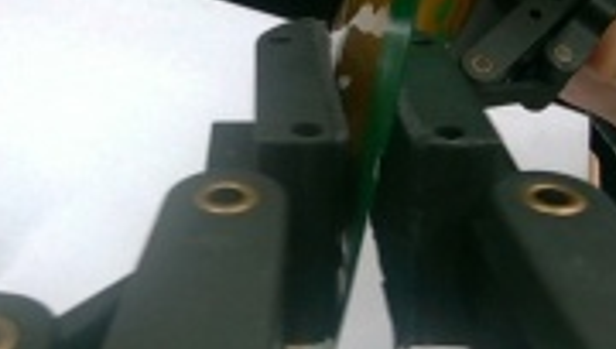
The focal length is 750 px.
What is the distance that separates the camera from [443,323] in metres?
0.087

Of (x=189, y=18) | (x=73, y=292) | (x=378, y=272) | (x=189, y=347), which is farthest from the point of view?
(x=189, y=18)

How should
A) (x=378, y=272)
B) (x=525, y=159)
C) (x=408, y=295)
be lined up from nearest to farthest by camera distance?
(x=408, y=295), (x=378, y=272), (x=525, y=159)

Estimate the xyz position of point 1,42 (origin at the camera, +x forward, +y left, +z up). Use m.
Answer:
(0.467, 0.197, 0.085)

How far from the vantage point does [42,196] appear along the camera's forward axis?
13.76 inches

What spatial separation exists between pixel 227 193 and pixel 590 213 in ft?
0.117

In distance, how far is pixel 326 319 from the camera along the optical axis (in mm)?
90

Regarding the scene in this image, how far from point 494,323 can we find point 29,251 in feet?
0.905

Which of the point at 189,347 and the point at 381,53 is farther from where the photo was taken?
the point at 381,53

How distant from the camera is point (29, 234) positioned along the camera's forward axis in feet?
1.067

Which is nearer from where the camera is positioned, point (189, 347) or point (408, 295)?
point (189, 347)

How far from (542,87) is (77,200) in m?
0.235

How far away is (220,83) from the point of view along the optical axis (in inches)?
18.93

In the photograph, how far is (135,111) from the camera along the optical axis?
1.416ft

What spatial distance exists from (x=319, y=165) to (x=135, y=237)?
0.270 metres

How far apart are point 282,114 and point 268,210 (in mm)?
18

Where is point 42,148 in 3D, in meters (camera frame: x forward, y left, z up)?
(0.381, 0.137, 0.014)

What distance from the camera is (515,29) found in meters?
0.192

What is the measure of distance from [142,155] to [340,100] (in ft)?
1.031

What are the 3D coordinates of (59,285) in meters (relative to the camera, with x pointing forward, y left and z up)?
(0.305, 0.101, -0.045)

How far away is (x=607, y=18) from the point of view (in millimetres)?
195

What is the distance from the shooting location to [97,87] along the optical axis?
17.54 inches

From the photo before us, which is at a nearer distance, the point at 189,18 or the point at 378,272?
the point at 378,272
